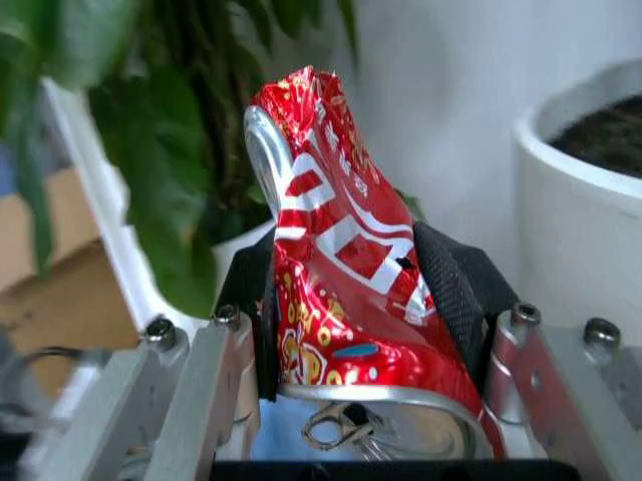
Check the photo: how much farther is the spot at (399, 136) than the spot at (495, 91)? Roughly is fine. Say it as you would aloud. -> Nineteen centimetres.
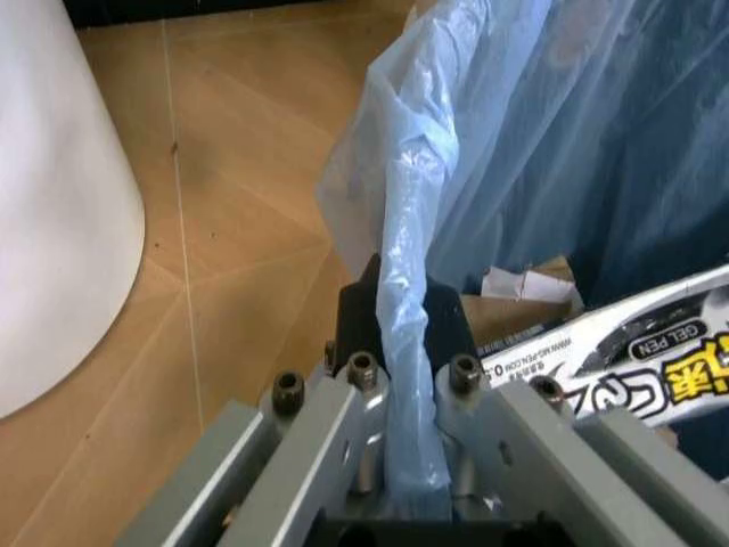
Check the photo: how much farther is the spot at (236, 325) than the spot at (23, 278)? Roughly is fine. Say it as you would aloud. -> Fourteen centimetres.
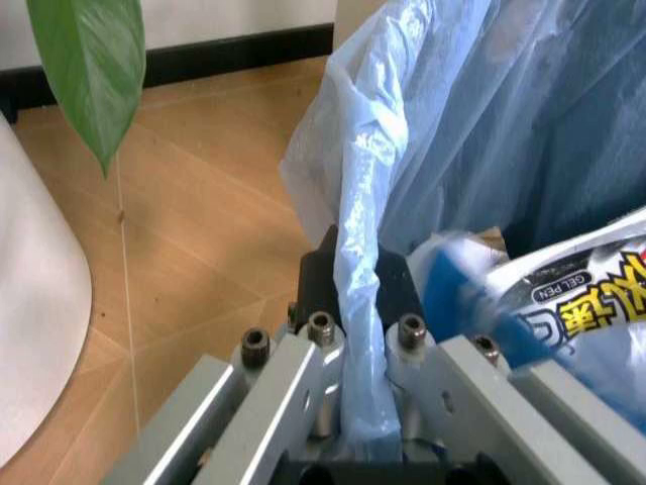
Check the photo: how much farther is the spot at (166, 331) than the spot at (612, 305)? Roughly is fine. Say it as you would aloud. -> Thirty-three centimetres.
